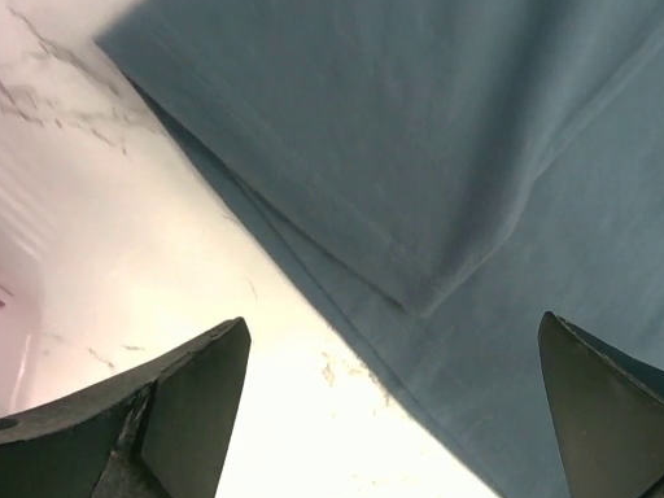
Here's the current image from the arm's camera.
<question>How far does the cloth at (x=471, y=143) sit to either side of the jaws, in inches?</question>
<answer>1.3 in to the right, approximately.</answer>
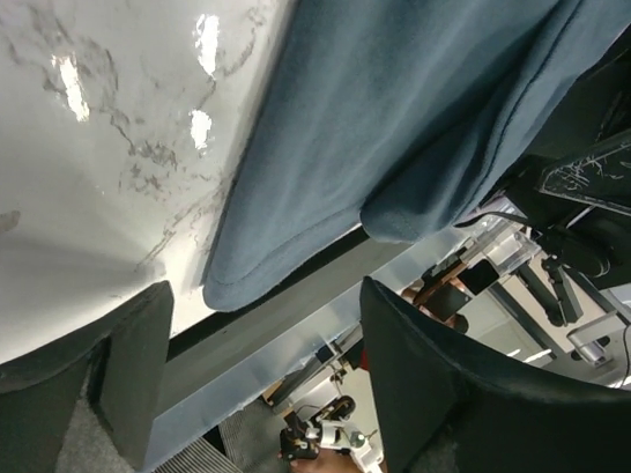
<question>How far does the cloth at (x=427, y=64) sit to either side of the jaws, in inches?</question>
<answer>1.7 in to the right, approximately.</answer>
